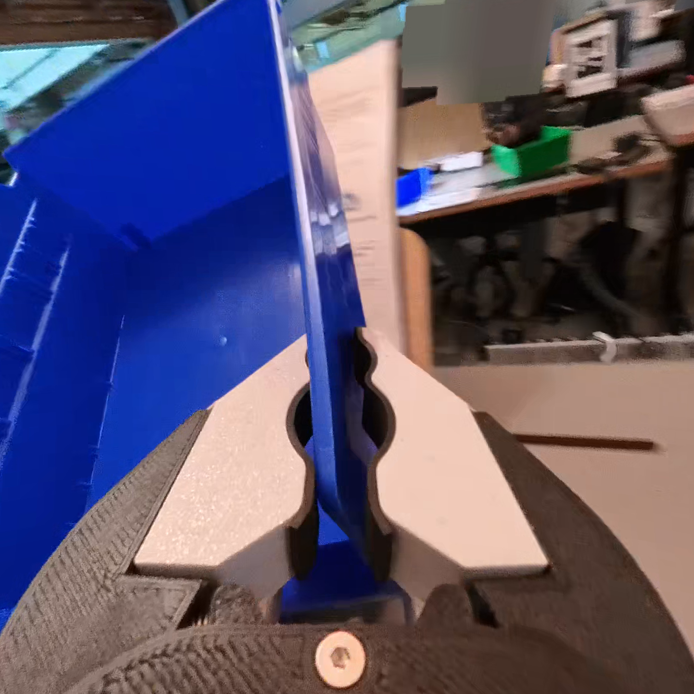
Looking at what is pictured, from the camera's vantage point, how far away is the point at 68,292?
0.271m

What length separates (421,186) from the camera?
1.881 metres

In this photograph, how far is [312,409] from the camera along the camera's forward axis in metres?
0.099

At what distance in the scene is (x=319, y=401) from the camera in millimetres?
99

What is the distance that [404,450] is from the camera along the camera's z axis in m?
0.083

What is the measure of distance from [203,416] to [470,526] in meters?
0.058

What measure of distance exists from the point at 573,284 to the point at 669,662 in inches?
88.67

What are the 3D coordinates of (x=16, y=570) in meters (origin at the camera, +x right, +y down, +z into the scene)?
(-0.159, 0.108, 0.194)

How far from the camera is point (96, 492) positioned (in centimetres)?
23.5

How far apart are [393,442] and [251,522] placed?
0.032 m

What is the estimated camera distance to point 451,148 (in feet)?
5.305

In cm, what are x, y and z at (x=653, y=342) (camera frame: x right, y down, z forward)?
(118.1, -1.3, 164.5)

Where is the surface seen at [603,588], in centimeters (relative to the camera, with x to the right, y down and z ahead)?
(3.7, 3.5, 6.0)

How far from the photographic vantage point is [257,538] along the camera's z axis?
0.214 ft

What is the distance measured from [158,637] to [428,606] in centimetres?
3.5

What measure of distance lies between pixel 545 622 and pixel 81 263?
0.326 metres

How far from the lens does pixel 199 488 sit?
0.243ft

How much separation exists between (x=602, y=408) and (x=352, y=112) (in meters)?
0.503
